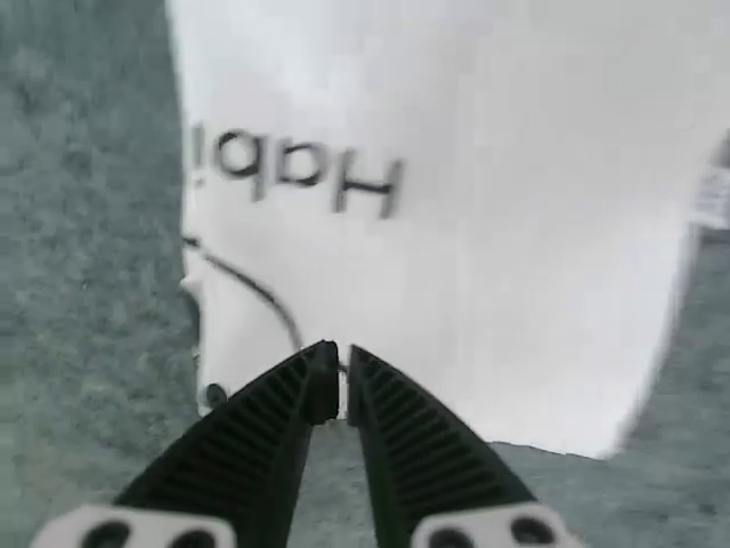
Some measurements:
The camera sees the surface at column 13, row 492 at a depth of 23 cm.
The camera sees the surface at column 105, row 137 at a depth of 16 cm.
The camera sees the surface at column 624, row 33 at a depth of 12 cm.
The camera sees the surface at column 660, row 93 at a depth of 12 cm.
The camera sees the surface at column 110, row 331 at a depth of 19 cm.
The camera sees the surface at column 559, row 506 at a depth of 22 cm.
